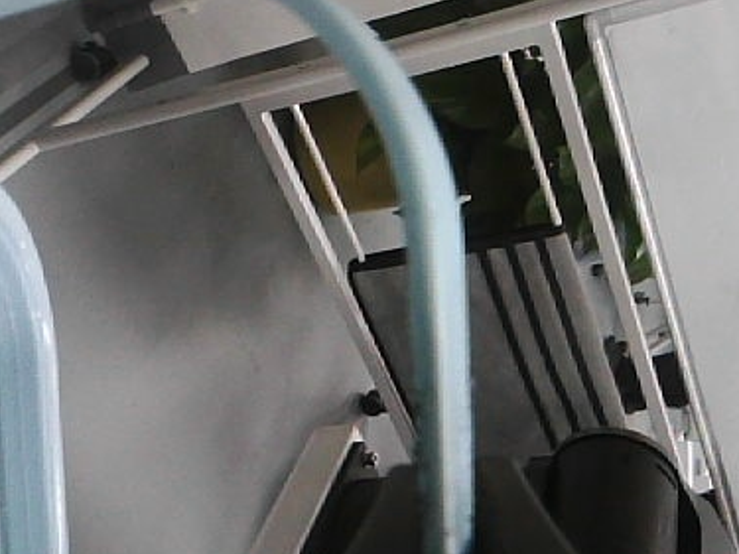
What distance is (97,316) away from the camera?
1.450 meters

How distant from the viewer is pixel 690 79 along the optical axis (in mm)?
992

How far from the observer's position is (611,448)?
0.441 m

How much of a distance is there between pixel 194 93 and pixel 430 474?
107.7 centimetres

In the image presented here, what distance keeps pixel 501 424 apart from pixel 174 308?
1.948 ft

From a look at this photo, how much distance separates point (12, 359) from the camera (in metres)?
0.273

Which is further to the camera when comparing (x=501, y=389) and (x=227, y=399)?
(x=227, y=399)

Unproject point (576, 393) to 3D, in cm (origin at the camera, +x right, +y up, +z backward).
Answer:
(26.8, -15.1, -125.1)

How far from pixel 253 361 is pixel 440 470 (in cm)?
172.3

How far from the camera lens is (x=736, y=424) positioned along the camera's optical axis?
4.037 ft

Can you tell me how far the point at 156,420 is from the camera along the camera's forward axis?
5.078 ft

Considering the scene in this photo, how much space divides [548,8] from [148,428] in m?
0.909

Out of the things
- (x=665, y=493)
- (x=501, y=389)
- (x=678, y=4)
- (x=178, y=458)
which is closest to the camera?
(x=665, y=493)

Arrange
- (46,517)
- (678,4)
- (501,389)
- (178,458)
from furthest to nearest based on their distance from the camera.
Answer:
(178,458) > (501,389) > (678,4) > (46,517)

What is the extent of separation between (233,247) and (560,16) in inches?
37.39

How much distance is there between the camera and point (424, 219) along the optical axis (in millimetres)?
93

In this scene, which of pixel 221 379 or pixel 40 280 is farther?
pixel 221 379

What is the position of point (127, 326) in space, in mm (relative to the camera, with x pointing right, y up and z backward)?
(-361, -74, -1504)

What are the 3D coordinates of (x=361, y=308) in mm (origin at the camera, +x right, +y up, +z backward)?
(-10, -40, -1257)

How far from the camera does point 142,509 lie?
1499 mm

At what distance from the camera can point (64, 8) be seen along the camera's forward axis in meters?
1.428

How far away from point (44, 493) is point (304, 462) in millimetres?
217

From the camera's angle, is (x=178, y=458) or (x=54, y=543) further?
(x=178, y=458)
